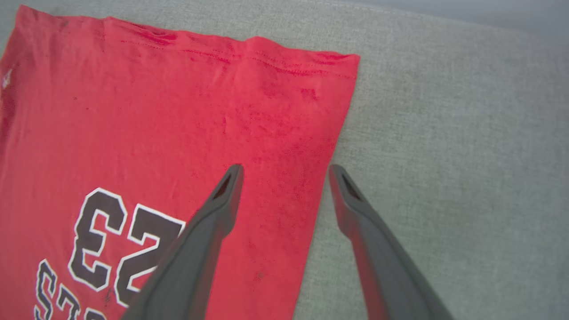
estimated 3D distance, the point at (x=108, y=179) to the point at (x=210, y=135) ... 0.098 meters.
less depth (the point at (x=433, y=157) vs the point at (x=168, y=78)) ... The point at (x=433, y=157).
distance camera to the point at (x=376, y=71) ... 0.165 meters.
